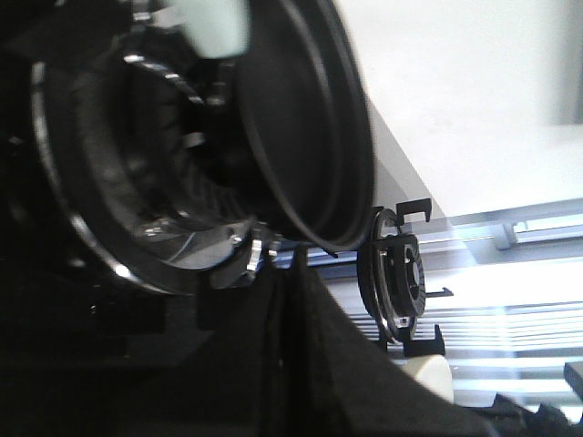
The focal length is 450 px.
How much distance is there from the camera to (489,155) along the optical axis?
0.864 m

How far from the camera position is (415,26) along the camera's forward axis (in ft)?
1.847

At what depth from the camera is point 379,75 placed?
65.6 cm

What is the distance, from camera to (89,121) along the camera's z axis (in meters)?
0.196

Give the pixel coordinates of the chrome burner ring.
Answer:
(174, 247)

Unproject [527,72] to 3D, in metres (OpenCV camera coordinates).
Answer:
(0.330, -0.177, 0.632)

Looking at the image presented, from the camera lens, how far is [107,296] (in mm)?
205

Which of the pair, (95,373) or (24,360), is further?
(95,373)

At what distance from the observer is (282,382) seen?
8.2 cm

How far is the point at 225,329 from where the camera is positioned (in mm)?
85

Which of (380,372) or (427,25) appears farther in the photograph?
(427,25)

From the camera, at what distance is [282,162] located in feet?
0.842

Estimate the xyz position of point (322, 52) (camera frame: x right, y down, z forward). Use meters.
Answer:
(0.020, -0.096, 0.294)

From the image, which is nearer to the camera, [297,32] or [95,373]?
[95,373]

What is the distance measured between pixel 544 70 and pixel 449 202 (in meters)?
0.521

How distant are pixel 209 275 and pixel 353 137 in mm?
134

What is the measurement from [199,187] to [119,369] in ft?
0.296

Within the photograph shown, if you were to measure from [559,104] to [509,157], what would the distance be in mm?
184

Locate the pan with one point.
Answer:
(310, 119)
